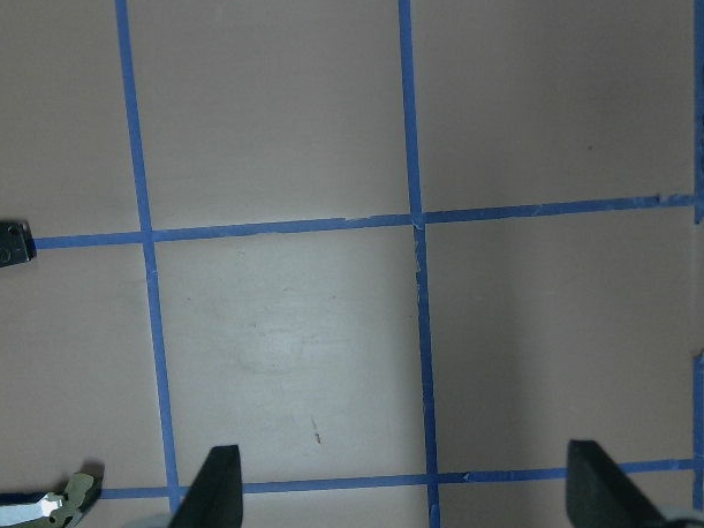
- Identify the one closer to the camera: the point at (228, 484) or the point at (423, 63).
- The point at (228, 484)
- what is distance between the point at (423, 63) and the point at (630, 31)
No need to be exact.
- 17 centimeters
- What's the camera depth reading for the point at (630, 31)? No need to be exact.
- 44 centimeters
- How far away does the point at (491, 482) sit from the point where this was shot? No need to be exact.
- 49 centimeters
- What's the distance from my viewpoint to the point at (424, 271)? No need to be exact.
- 47 centimeters
